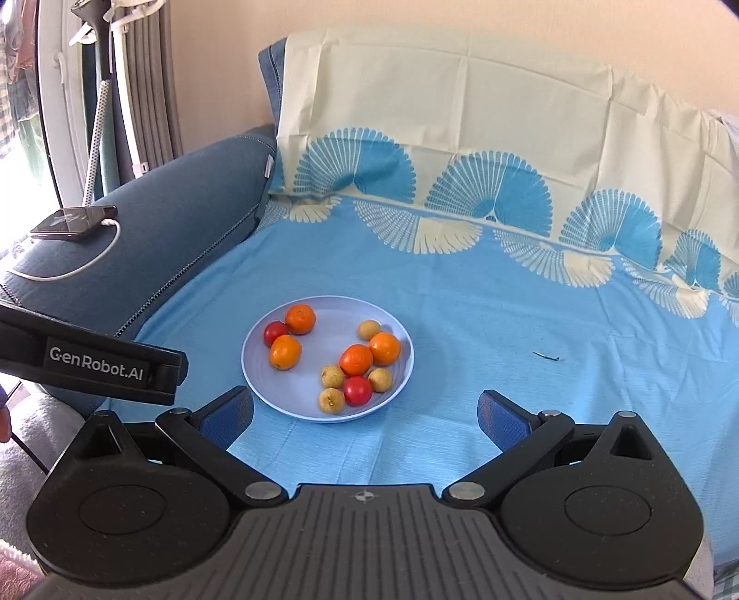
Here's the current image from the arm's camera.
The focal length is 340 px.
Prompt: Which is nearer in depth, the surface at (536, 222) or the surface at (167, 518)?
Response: surface at (167, 518)

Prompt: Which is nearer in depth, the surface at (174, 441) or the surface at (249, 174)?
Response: surface at (174, 441)

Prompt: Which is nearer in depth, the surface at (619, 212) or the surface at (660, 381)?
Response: surface at (660, 381)

